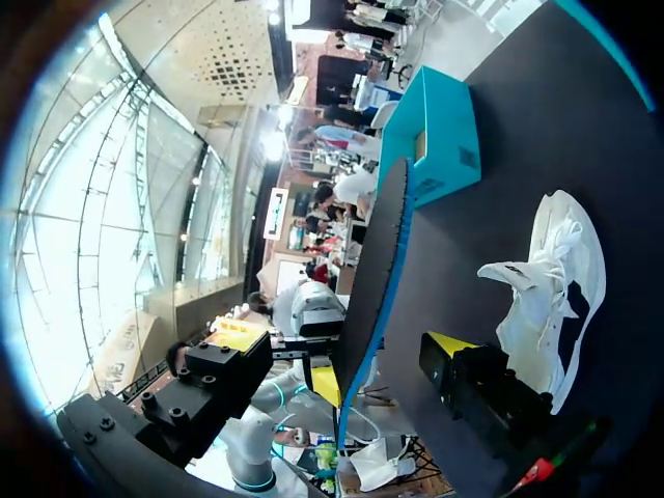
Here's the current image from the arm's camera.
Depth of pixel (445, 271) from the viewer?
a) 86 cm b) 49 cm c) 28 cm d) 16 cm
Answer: b)
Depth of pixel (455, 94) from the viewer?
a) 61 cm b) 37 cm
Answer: b)
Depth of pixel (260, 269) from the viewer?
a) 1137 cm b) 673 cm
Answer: b)
